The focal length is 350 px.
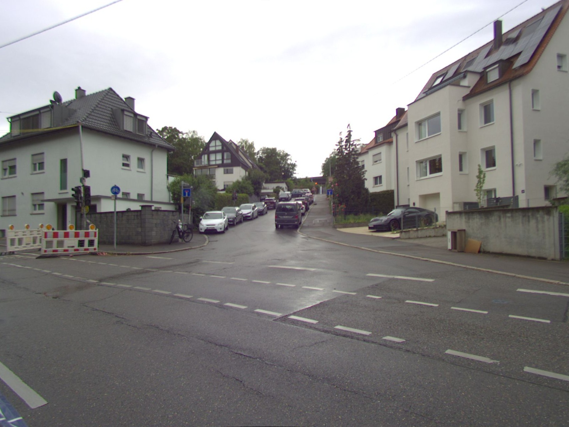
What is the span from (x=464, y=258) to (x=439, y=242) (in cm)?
526

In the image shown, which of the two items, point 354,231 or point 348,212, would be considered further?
point 348,212

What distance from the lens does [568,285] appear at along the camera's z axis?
23.0 feet

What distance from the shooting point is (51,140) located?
25196mm

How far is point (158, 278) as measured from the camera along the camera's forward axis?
17.3 meters

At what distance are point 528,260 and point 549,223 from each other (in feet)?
3.92

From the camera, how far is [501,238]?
1223 cm

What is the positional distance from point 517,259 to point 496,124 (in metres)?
16.2

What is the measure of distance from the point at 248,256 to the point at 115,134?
18.0 metres

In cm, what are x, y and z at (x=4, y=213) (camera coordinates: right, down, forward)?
(-2307, -1, 2814)

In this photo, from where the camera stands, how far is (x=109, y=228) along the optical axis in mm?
18518

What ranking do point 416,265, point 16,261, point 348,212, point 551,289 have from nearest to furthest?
point 551,289
point 416,265
point 16,261
point 348,212

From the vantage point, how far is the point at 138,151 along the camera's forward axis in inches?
1106

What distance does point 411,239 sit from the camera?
17.7 m

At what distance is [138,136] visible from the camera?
27.9 metres

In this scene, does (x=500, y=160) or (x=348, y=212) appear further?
(x=348, y=212)

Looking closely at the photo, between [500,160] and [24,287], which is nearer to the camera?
[24,287]

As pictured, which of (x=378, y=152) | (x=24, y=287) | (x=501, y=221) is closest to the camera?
(x=24, y=287)

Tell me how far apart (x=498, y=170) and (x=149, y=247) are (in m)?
21.9

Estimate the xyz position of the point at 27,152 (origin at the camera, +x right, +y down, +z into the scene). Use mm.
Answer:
(-19946, -4565, 26601)

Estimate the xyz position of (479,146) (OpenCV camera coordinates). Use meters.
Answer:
(13.31, -4.44, 24.96)

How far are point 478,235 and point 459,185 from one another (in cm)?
1382

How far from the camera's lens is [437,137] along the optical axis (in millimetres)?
26524
